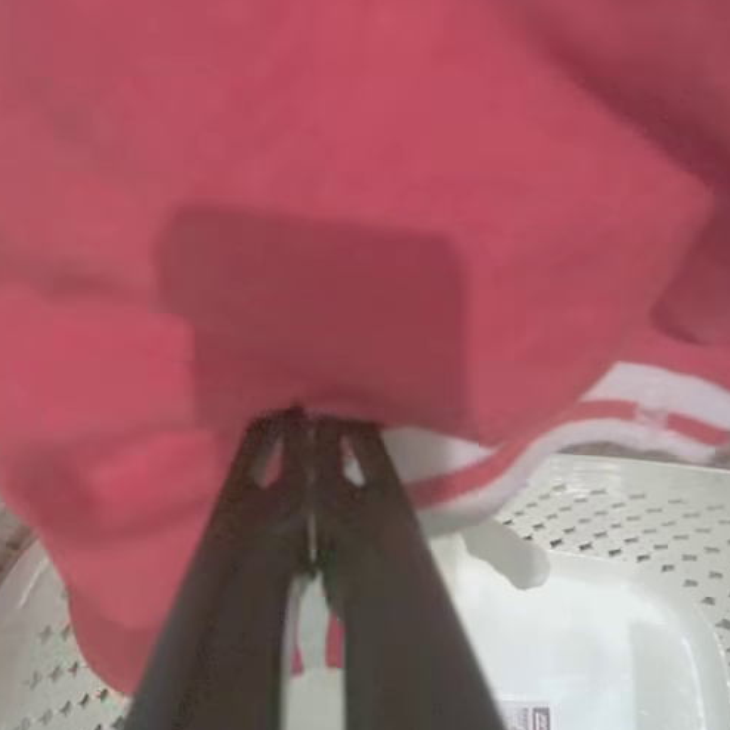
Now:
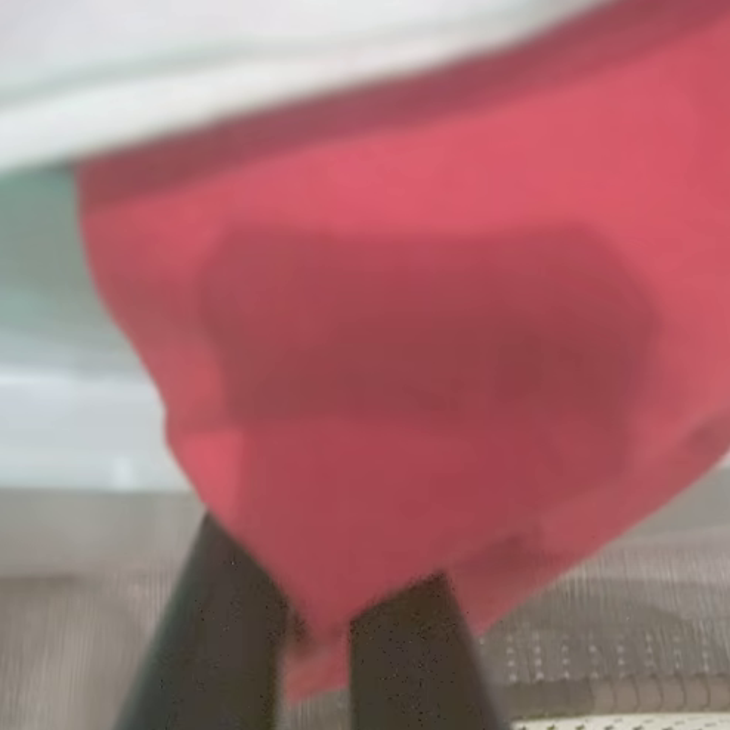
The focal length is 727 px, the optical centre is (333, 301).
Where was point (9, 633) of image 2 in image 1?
out of view
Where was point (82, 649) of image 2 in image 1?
out of view
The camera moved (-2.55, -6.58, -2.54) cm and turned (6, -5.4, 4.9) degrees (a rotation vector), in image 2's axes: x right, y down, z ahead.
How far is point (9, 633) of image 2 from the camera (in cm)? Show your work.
In image 1: out of view, so can't triangulate
Depth by eye: about 38.3 cm
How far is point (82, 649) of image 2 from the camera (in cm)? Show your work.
In image 1: out of view, so can't triangulate
Depth by eye: about 37.6 cm
